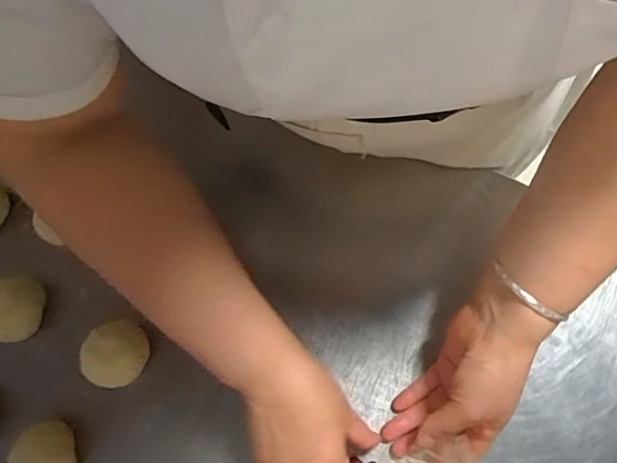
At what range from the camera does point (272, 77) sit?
24.5 centimetres

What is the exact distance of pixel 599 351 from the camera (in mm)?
460

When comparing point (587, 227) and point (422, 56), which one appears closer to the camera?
point (422, 56)

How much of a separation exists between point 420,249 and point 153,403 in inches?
12.04

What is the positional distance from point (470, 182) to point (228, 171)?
0.978 feet

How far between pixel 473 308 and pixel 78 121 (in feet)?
0.989

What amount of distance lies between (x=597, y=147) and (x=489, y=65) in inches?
5.30

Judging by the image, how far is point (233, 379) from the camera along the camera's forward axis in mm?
367

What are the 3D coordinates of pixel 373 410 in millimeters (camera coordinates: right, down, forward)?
(58, 158, 460)

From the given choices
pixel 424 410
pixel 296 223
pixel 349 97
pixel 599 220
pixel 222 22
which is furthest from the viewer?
pixel 296 223

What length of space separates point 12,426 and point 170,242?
27.5 centimetres

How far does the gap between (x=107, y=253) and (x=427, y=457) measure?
1.003 feet

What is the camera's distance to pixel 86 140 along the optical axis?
335mm

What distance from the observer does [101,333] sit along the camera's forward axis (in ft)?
1.521

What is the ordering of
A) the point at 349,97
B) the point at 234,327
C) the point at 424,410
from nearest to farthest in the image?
the point at 349,97
the point at 234,327
the point at 424,410

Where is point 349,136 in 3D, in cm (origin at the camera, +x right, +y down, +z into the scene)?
(3.3, -7.5, 40.7)

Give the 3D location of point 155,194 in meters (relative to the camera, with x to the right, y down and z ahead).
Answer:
(-0.105, -0.026, 0.363)

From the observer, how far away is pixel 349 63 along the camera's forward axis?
23.8 centimetres

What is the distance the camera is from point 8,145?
0.996 ft

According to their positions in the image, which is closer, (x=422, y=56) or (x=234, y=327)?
(x=422, y=56)

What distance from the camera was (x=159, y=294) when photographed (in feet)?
1.162

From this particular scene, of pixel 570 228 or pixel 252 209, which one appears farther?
pixel 252 209

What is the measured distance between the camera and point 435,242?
0.556m
